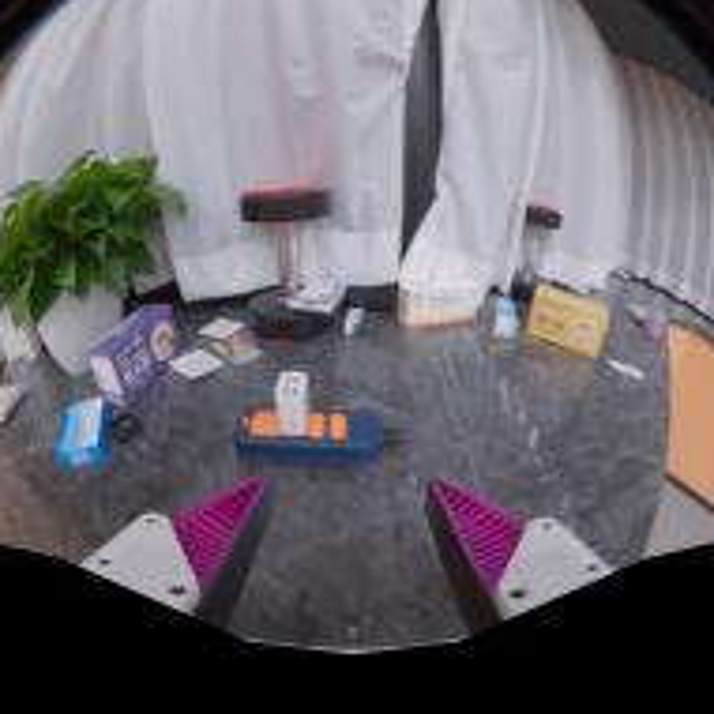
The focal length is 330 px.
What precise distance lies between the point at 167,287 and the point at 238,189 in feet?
1.099

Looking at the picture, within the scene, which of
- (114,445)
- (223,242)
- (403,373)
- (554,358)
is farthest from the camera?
(223,242)

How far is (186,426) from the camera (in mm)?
389

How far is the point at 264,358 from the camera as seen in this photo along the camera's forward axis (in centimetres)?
54.0

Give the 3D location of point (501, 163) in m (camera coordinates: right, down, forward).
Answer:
(0.298, -0.396, 0.540)

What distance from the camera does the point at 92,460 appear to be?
0.304 meters

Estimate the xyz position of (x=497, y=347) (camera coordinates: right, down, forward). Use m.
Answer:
(0.270, -0.018, 0.591)

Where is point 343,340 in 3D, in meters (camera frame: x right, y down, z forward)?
(-0.024, -0.031, 0.603)

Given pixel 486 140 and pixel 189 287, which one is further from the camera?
pixel 189 287

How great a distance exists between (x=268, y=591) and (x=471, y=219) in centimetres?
69.9

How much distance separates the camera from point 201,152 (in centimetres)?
45.8

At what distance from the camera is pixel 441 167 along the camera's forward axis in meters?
0.573

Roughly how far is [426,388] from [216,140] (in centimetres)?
56.6

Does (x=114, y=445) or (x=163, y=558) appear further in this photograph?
(x=114, y=445)

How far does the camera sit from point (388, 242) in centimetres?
61.4

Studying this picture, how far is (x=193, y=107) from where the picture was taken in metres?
0.387

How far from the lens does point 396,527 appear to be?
0.282 metres

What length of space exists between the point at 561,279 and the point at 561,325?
49.2cm

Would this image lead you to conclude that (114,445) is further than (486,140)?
No

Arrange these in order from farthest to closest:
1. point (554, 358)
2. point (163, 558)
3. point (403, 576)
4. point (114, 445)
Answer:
point (554, 358) > point (114, 445) > point (403, 576) > point (163, 558)

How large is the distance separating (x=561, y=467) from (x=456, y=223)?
0.512 m

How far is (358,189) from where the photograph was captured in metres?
0.560
